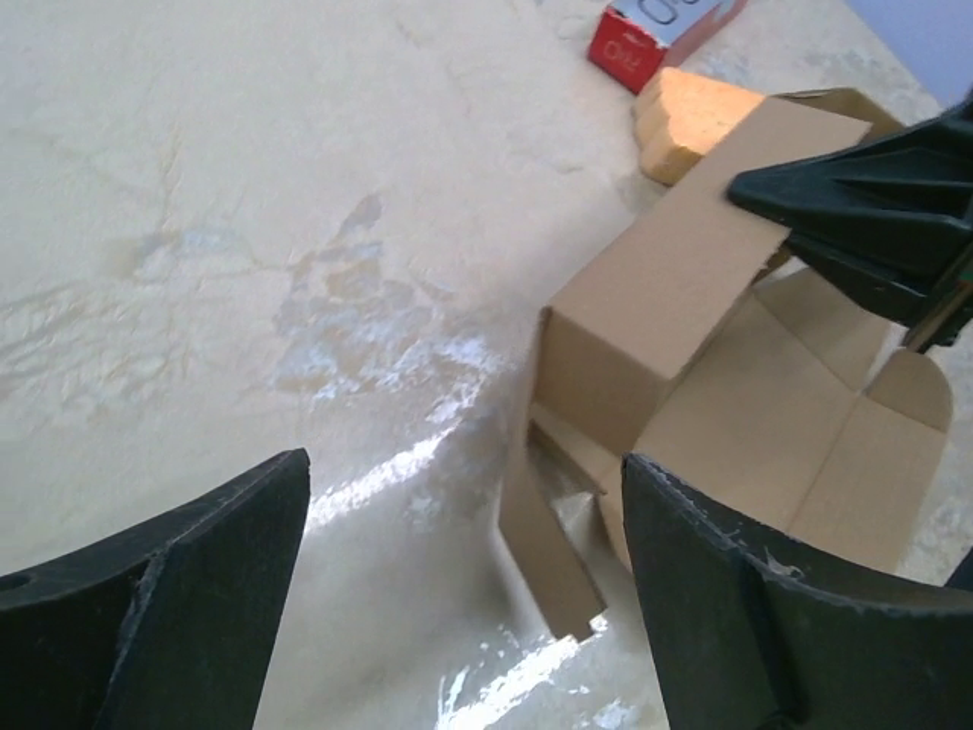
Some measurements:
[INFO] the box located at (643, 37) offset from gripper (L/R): Right: 4.1 inches.
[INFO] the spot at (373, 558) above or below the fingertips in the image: Below.
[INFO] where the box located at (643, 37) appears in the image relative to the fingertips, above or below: Above.
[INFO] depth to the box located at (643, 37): 14.6 inches.
